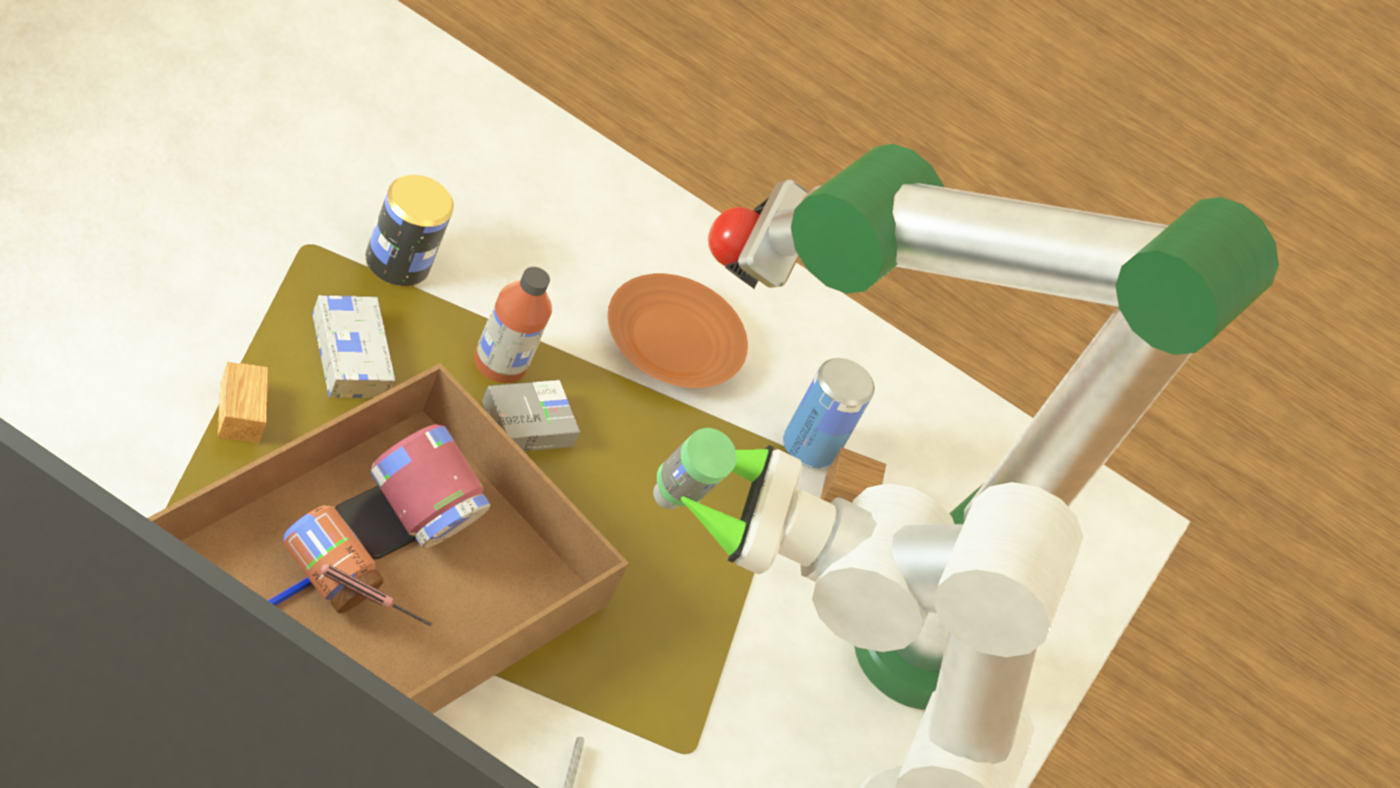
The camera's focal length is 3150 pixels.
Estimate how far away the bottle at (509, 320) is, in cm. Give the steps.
Real span ≈ 5.8 cm
Edges: (491, 313), (542, 334)
Span in pixels = √((542 - 491)² + (334 - 313)²) = 55 px
Depth = focal length × real span / span in pixels = 3150 × 5.8 / 55 = 332.2 cm
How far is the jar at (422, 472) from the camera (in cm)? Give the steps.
Real span ≈ 10.8 cm
Edges: (402, 440), (459, 530)
Span in pixels = √((459 - 402)² + (530 - 440)²) = 107 px
Depth = focal length × real span / span in pixels = 3150 × 10.8 / 107 = 317.9 cm
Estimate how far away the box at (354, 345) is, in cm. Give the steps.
Real span ≈ 7.2 cm
Edges: (320, 352), (385, 339)
Span in pixels = √((385 - 320)² + (352 - 339)²) = 66 px
Depth = focal length × real span / span in pixels = 3150 × 7.2 / 66 = 343.6 cm
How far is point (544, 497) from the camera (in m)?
3.264
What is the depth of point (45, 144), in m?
3.425
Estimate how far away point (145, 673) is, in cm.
274.3
